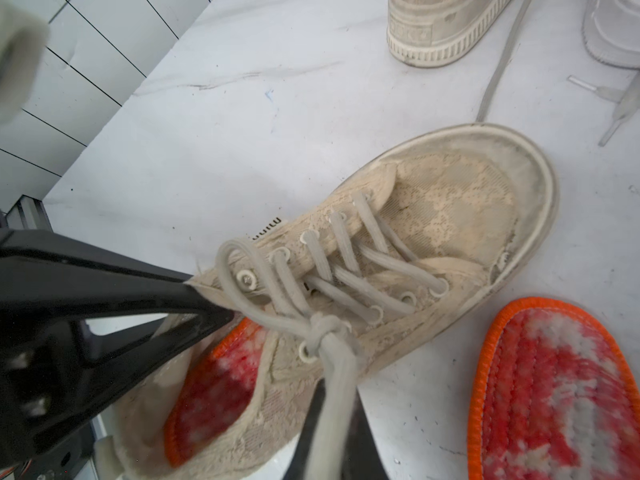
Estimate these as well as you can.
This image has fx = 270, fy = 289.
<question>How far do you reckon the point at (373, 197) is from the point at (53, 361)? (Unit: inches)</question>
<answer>5.4 inches</answer>
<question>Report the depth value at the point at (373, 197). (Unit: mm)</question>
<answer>129 millimeters</answer>
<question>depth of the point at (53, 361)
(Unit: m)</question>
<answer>0.101 meters</answer>
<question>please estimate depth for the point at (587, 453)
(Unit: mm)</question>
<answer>114 millimeters</answer>
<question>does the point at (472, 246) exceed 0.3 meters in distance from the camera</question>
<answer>No</answer>
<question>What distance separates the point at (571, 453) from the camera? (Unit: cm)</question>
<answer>11.6 centimeters</answer>
